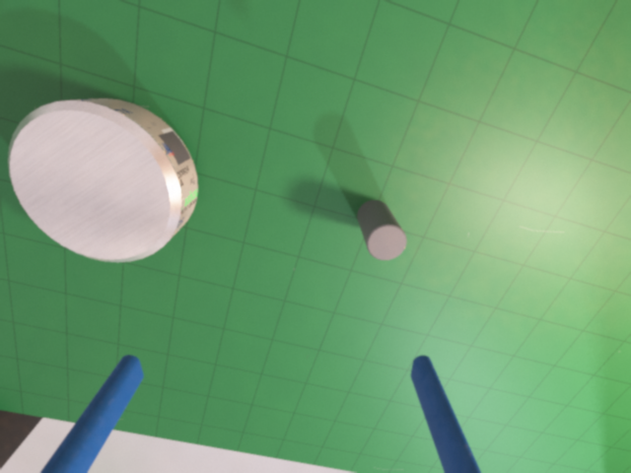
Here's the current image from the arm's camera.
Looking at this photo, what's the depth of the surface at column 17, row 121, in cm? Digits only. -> 18.1
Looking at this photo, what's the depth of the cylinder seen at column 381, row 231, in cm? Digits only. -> 16.5
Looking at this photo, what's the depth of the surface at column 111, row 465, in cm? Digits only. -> 181.8
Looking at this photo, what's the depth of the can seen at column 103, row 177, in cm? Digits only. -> 15.9
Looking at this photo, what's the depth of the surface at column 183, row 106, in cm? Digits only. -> 17.9
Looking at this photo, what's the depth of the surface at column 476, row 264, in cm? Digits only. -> 22.2
